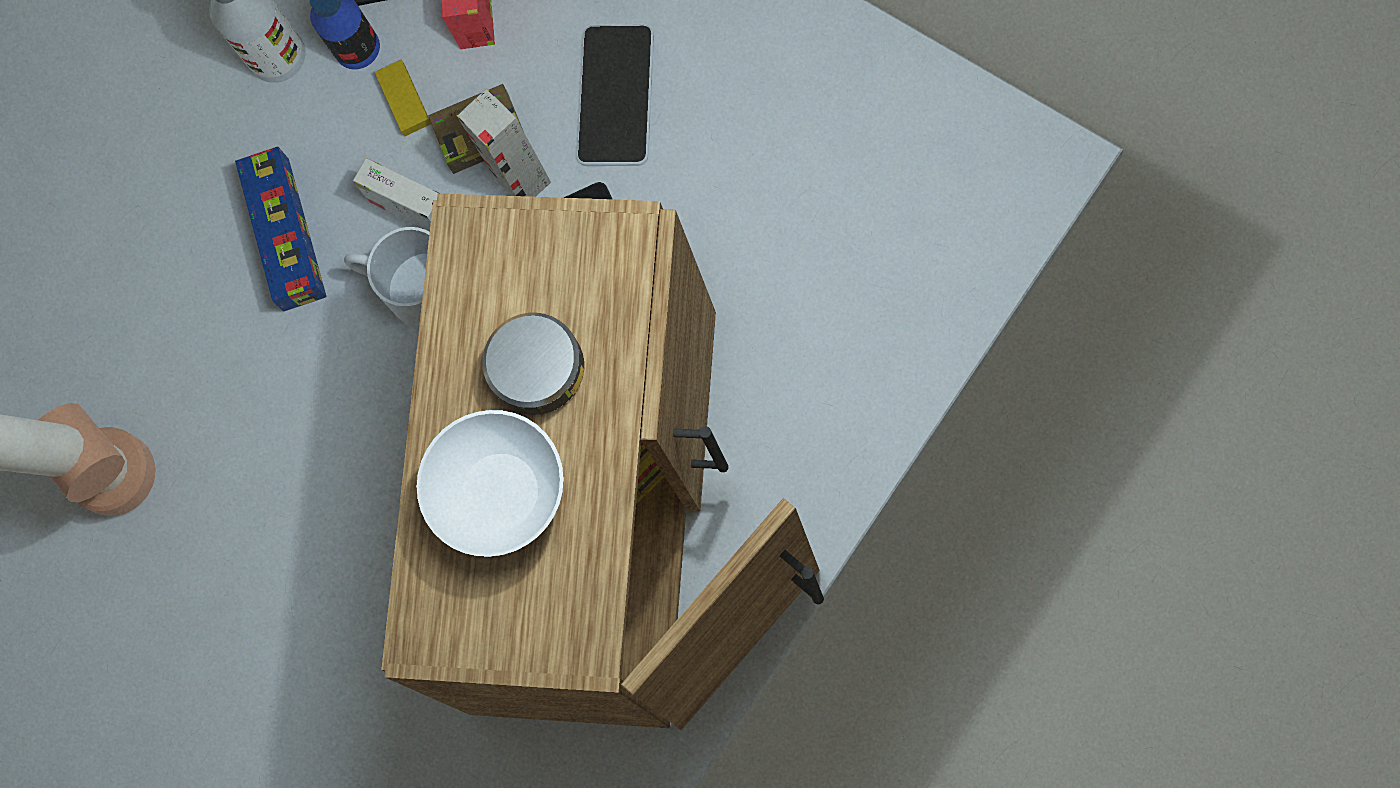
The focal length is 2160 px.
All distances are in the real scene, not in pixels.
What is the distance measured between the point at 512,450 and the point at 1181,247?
140.7 centimetres

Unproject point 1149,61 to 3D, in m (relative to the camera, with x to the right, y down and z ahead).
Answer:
(0.635, -0.470, 3.047)

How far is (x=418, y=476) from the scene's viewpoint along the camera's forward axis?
1832mm

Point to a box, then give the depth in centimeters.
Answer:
(503,146), 213.2 centimeters

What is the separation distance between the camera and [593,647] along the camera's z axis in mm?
1824

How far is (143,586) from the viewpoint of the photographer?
7.319 ft

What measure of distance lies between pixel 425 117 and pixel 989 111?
598 millimetres

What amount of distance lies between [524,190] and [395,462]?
0.313 metres

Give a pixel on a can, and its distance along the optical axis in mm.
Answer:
(533, 363), 1854 mm

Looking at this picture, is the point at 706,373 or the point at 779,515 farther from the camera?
the point at 706,373

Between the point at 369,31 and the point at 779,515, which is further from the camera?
the point at 369,31

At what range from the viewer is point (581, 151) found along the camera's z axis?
7.487 feet

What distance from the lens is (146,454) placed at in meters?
2.239

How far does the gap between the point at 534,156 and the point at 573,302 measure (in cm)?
34.9

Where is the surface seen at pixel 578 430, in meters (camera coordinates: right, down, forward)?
(-0.106, 0.032, 1.872)

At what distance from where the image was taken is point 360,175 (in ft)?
7.340

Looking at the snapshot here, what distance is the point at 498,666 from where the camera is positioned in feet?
6.003

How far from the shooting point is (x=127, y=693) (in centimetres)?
220.5

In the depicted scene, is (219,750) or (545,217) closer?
(545,217)
